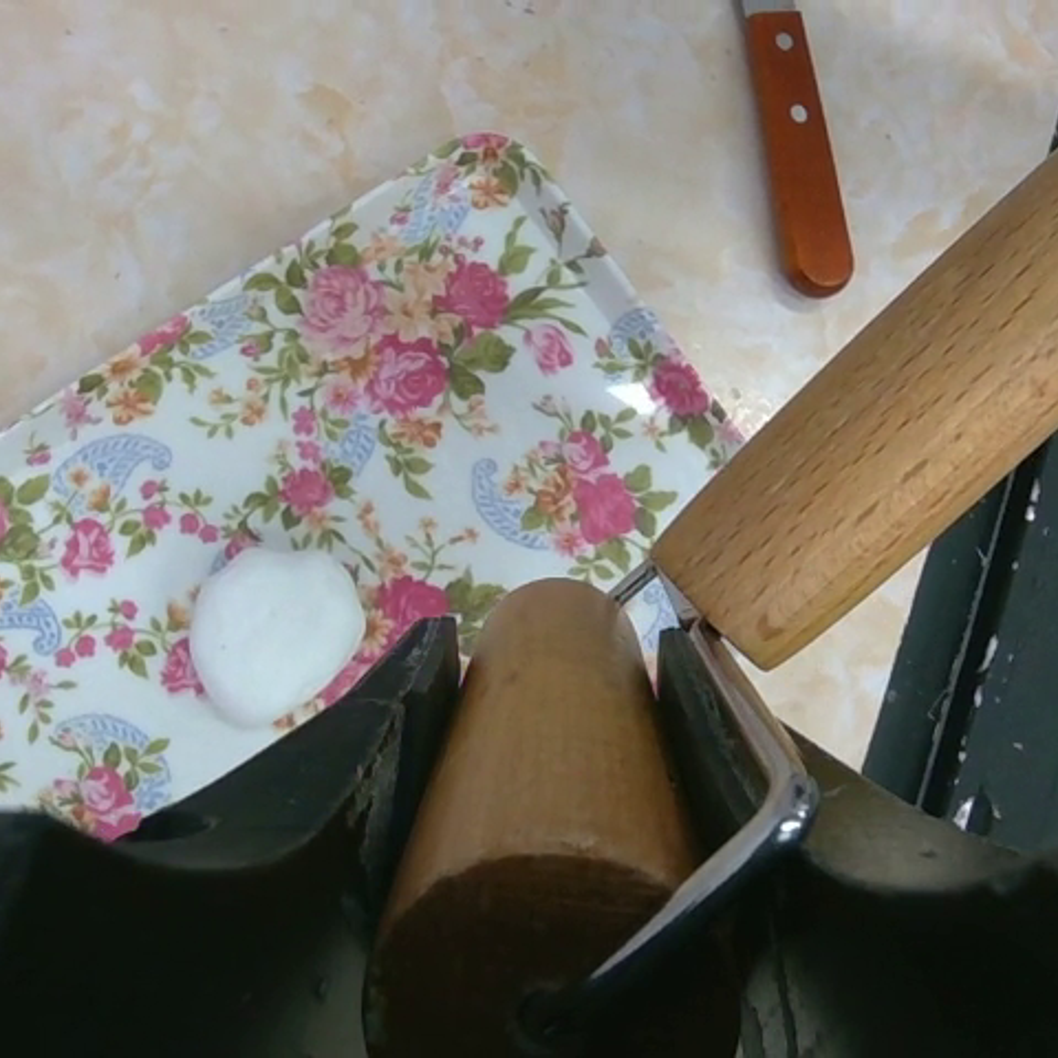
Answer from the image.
Point to the dough, then give the depth in cm. It may not be in the frame, in which case answer n/a. [276, 635], 30.9 cm
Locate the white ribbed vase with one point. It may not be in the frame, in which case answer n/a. n/a
